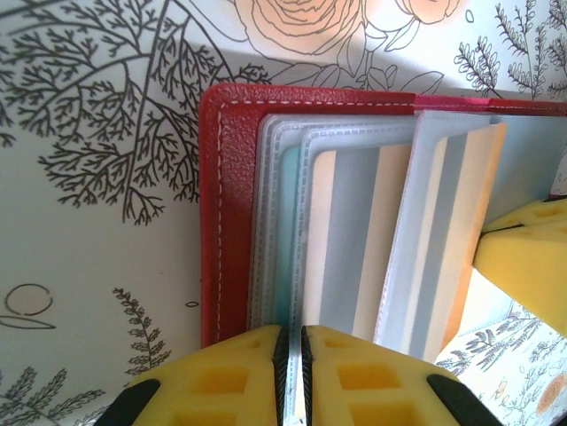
[INFO] viewer distance to the card holder @ column 231, row 204: 7.5 cm.
[INFO] distant one of the point at column 525, row 222, the point at column 161, row 362: The point at column 525, row 222.
[INFO] depth to the point at column 485, row 374: 19.8 cm.
